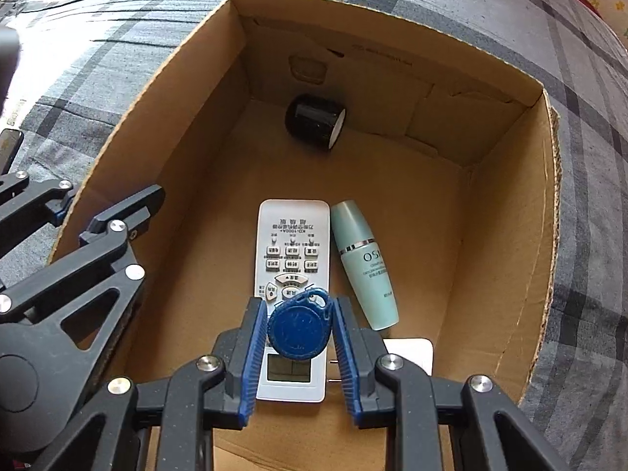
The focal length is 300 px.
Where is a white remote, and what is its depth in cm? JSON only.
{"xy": [293, 230], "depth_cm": 19.2}
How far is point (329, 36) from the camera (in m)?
0.166
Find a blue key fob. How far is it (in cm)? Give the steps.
Pixel: (298, 325)
Edges: (288, 300), (319, 353)
Size in pixels = √((319 - 288)² + (353 - 300)²) = 61 px
True size ≈ 2.5 cm
Depth = focal length · true size / size in pixels = 300 · 2.5 / 61 = 12.3 cm
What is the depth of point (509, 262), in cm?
13.6
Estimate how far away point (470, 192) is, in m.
0.221
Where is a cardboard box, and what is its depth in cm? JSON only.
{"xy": [445, 153], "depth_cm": 22.5}
